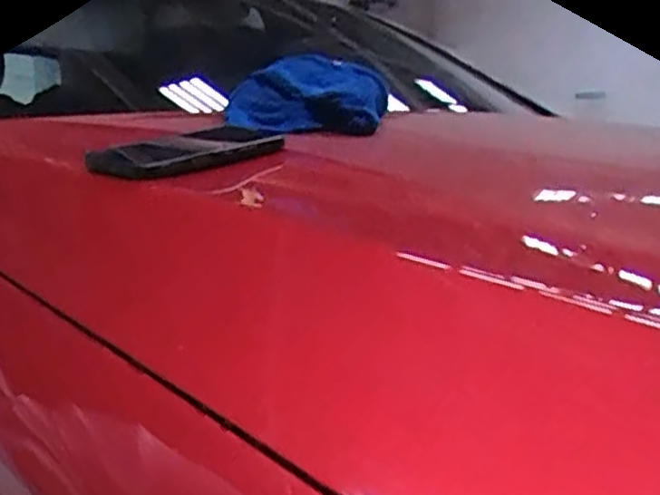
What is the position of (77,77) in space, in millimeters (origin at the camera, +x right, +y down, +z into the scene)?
(-752, -506, 2071)

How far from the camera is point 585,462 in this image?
17.30 inches

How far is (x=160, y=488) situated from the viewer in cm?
33.4

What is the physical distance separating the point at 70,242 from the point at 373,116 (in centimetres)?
56.4

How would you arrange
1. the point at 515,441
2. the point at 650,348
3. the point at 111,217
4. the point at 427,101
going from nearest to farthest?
1. the point at 650,348
2. the point at 515,441
3. the point at 111,217
4. the point at 427,101

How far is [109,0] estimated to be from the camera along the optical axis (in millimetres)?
2069

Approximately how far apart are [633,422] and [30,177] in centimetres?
93.5

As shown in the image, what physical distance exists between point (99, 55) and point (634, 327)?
2055 millimetres

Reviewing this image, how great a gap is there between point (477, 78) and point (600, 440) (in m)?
1.477

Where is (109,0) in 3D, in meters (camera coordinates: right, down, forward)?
(-0.657, -0.735, 2.069)

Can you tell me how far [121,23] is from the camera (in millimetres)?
2075

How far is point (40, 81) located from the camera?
2171 millimetres

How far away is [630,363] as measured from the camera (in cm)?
33.7

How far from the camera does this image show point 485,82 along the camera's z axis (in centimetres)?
171.9

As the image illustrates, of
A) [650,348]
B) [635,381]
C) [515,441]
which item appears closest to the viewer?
[650,348]

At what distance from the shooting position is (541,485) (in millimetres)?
477

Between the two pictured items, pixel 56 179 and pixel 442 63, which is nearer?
pixel 56 179

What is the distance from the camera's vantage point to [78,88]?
2090mm

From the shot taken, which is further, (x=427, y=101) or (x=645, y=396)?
(x=427, y=101)

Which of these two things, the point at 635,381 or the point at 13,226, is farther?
the point at 13,226

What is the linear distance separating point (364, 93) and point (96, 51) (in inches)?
63.63

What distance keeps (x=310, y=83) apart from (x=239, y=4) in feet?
4.972

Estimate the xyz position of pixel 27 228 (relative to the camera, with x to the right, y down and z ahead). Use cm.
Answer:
(-45.6, -2.9, 104.9)
